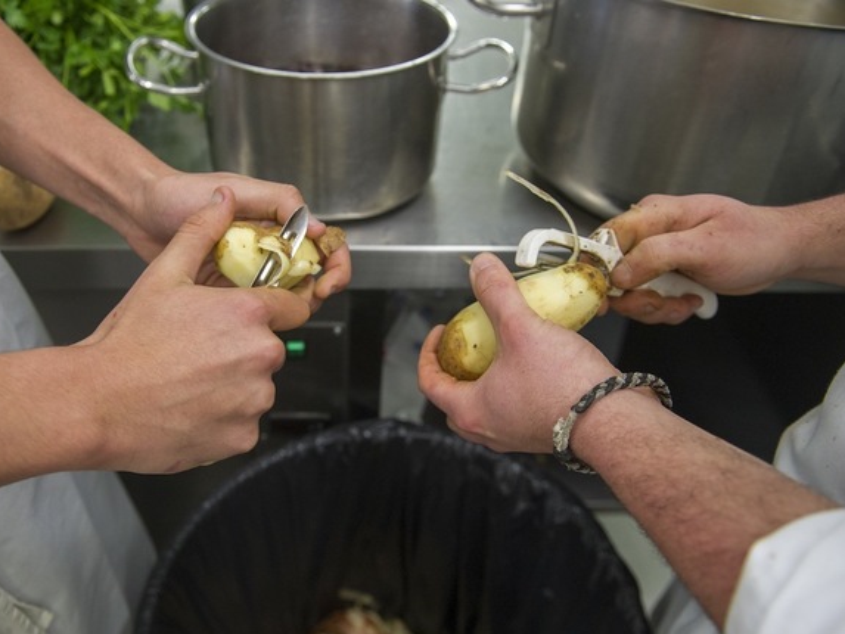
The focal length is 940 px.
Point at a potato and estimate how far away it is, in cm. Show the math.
Pixel: (541, 295)
Edges: (438, 359), (603, 274)
Size in the image = √((603 − 438)² + (359 − 274)²) = 186 px
True size ≈ 12.8 cm
Depth = focal length × true size ÷ size in the image = 940 × 12.8 ÷ 186 = 64.7 cm
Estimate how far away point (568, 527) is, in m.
0.909
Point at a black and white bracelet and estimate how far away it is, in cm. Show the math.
Pixel: (590, 401)
Edges: (555, 450), (652, 373)
Size in the image = √((652 − 555)² + (450 − 373)²) = 124 px
True size ≈ 7.3 cm
Depth = focal length × true size ÷ size in the image = 940 × 7.3 ÷ 124 = 55.3 cm
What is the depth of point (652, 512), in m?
0.490
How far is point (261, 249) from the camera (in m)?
0.639
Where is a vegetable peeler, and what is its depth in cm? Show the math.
Pixel: (608, 258)
Edges: (521, 238), (717, 298)
Size in the image = √((717 − 521)² + (298 − 238)²) = 205 px
True size ≈ 14.5 cm
Depth = focal length × true size ÷ size in the image = 940 × 14.5 ÷ 205 = 66.5 cm
